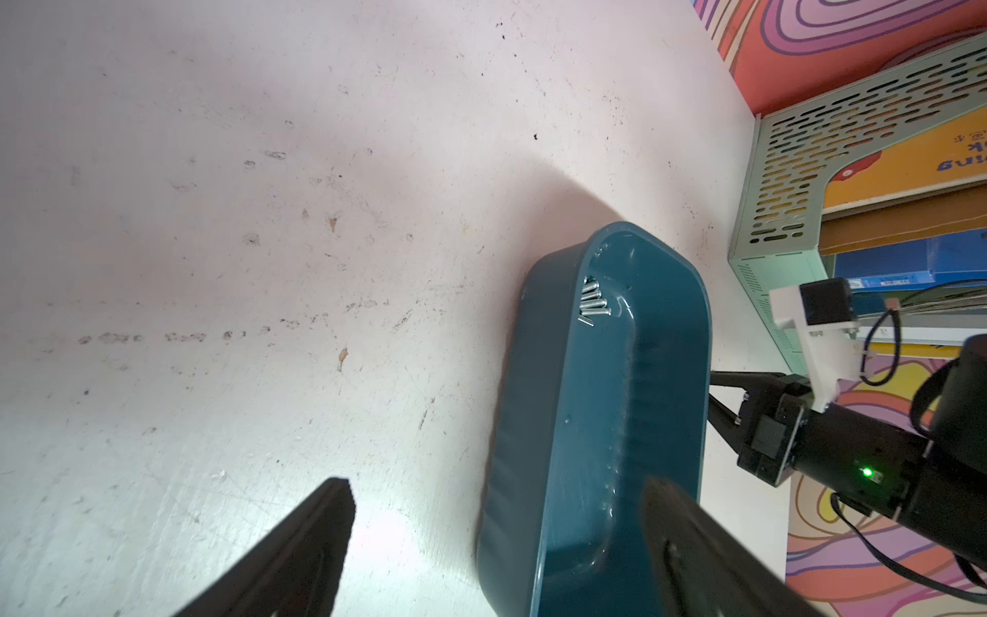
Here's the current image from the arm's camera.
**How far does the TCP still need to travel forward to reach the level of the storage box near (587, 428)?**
14.5 cm.

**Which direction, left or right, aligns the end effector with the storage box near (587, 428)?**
Right.

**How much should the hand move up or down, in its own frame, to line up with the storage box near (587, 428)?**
Down 12.3 cm.

